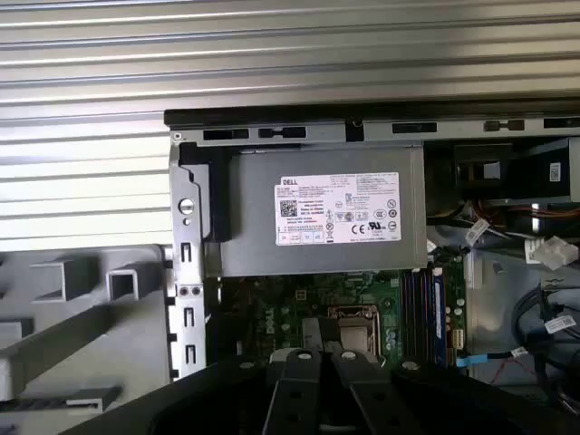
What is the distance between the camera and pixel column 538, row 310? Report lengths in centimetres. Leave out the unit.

37.7

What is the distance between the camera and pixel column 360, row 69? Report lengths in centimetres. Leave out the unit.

37.1

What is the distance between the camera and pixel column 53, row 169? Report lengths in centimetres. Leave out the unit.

37.6

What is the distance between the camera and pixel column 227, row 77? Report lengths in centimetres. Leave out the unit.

37.2

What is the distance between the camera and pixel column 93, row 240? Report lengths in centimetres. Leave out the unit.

37.7

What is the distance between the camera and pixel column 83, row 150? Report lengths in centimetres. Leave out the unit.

37.5

